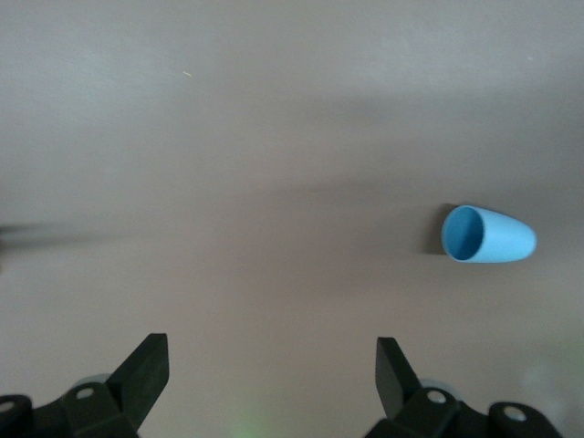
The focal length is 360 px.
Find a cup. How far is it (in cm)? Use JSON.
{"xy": [509, 245], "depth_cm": 47.5}
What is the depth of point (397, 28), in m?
0.42
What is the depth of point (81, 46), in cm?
37.2
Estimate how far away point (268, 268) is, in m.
0.50
